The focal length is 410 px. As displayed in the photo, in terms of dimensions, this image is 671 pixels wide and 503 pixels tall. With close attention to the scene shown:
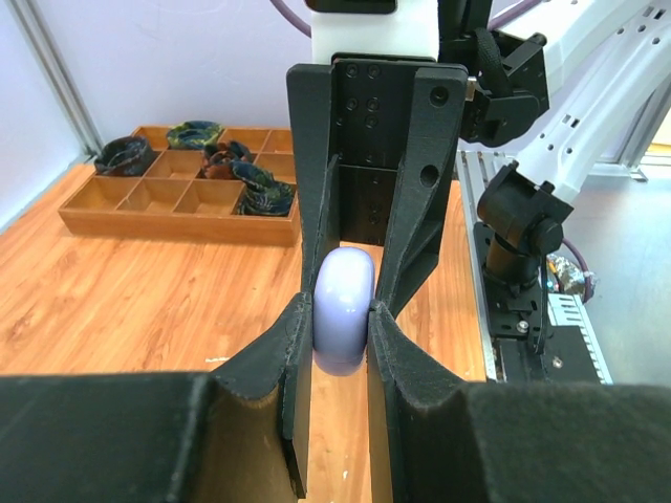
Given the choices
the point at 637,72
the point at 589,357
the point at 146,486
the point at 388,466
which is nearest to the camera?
the point at 146,486

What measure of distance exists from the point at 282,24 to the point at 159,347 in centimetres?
51.7

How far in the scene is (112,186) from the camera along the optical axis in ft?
2.130

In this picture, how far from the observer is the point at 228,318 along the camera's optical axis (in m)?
0.499

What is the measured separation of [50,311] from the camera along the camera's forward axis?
0.511 m

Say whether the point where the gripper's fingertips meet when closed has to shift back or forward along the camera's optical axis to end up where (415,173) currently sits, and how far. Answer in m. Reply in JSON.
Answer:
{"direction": "forward", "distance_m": 0.028}

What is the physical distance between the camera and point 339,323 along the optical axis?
134mm

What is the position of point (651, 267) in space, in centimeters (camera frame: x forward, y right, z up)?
(53.8, 41.1, -1.7)

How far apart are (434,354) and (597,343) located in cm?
18.4

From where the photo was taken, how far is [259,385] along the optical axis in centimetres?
7.0

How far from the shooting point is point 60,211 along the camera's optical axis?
58.4 centimetres

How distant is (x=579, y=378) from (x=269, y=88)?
63.9 centimetres

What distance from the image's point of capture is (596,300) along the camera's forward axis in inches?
19.79

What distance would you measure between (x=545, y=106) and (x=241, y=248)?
0.425 metres

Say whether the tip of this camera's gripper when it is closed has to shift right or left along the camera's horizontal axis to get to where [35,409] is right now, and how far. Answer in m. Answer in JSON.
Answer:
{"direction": "left", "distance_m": 0.024}

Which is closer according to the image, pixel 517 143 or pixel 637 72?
pixel 637 72

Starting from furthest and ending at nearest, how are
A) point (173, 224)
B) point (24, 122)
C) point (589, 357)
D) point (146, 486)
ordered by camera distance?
1. point (24, 122)
2. point (173, 224)
3. point (589, 357)
4. point (146, 486)

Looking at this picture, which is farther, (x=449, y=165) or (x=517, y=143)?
(x=517, y=143)

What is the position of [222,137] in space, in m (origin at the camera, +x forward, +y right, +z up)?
(0.726, -0.212, 0.209)

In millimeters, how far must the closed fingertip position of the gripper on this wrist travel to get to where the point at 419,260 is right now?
78

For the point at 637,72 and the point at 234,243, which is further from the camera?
the point at 234,243

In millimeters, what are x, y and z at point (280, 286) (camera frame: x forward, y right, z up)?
(533, -80, -41)

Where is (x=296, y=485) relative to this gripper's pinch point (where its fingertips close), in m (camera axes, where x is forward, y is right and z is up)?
(-0.066, -0.009, -0.029)

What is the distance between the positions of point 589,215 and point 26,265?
0.830 metres

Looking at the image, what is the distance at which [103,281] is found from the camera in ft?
1.795

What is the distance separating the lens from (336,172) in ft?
0.649

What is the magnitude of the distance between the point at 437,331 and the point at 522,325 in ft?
0.314
